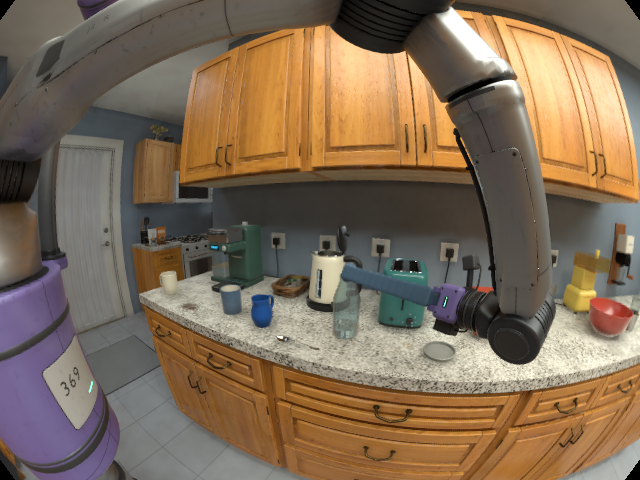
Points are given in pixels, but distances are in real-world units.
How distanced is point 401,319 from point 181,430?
1.46 metres

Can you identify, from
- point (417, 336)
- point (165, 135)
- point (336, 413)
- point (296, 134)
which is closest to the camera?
point (336, 413)

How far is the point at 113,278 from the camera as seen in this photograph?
2.04 m

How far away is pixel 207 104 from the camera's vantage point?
938 mm

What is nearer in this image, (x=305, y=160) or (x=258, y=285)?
(x=305, y=160)

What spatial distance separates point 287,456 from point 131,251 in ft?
9.35

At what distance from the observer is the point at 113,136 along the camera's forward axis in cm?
181.3

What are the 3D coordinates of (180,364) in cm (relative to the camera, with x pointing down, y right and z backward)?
(56.9, -63.8, -83.1)

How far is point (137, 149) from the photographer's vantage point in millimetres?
2126

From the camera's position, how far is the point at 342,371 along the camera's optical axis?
52.0cm

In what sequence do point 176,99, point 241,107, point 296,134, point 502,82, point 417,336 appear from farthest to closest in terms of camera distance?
point 176,99, point 241,107, point 296,134, point 417,336, point 502,82

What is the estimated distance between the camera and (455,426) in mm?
427

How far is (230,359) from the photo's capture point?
26.97 inches

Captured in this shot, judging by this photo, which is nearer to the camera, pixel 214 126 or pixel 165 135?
pixel 214 126

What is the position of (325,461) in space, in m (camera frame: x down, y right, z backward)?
(0.847, 0.021, -0.609)

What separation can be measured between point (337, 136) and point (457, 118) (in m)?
0.62

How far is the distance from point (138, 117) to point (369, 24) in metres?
3.36

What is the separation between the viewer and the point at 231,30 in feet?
0.44

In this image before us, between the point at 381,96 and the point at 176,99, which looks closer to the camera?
the point at 381,96

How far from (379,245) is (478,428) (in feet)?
2.72

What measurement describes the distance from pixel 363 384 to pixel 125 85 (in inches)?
113.00

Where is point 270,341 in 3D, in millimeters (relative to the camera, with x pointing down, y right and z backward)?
(301, -147, -639)

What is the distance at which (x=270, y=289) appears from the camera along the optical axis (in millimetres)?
1090
